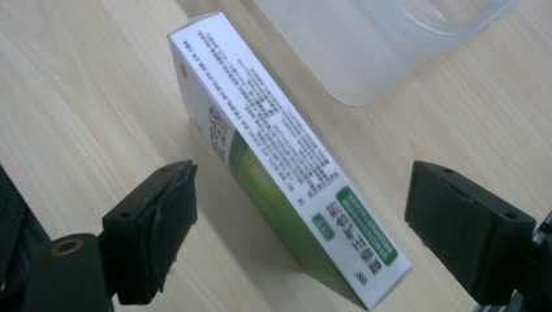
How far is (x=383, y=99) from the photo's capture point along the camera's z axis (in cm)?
25.1

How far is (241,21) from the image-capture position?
0.787ft

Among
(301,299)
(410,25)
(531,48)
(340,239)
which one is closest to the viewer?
(340,239)

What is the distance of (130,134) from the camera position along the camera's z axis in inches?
7.88

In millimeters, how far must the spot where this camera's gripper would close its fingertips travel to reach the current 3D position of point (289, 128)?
19

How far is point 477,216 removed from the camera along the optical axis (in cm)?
6.9

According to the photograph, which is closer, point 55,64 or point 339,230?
point 339,230

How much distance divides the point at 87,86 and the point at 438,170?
224 mm

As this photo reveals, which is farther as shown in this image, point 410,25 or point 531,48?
point 531,48

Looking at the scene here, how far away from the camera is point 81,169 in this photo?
0.188 metres

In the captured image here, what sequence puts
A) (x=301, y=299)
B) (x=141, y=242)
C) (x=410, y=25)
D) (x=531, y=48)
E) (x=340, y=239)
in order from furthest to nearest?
(x=531, y=48) > (x=410, y=25) > (x=301, y=299) > (x=340, y=239) > (x=141, y=242)

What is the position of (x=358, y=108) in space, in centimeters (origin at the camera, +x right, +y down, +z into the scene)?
(7.1, -4.1, 24.3)

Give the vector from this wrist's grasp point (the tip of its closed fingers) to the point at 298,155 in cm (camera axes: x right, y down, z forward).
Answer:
(0.1, -0.7, 0.4)

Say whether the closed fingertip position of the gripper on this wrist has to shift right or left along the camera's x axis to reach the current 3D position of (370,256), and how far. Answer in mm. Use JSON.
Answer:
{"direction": "right", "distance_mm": 29}

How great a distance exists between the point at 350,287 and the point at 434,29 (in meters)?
0.280

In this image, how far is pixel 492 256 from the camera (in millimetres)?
65

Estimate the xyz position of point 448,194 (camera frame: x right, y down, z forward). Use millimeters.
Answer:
(49, 11, 79)

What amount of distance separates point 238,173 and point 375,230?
87 millimetres

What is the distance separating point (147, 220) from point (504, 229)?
0.081 m

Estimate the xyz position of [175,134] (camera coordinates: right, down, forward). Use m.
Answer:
(-0.073, -0.016, 0.207)

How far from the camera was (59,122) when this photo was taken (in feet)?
0.630

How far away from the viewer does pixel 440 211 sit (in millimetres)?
83

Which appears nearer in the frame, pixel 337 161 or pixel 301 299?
pixel 301 299

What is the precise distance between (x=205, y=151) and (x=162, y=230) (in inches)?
5.49

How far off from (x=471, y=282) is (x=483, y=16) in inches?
13.42

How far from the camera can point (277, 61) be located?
0.780 feet

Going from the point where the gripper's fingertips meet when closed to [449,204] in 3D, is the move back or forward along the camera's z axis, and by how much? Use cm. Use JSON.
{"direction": "back", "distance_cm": 3.4}
